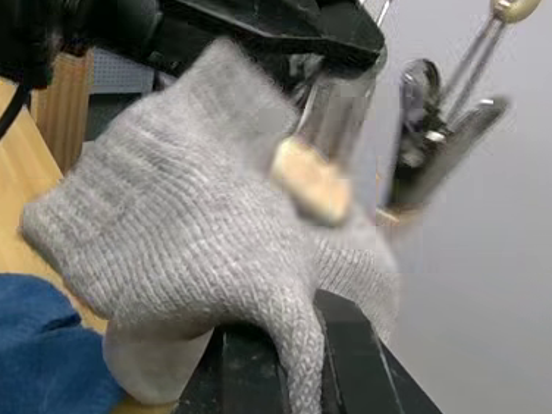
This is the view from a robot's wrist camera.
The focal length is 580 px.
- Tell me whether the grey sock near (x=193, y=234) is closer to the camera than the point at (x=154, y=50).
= yep
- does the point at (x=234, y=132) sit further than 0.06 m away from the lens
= yep
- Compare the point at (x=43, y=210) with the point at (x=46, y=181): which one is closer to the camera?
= point at (x=43, y=210)
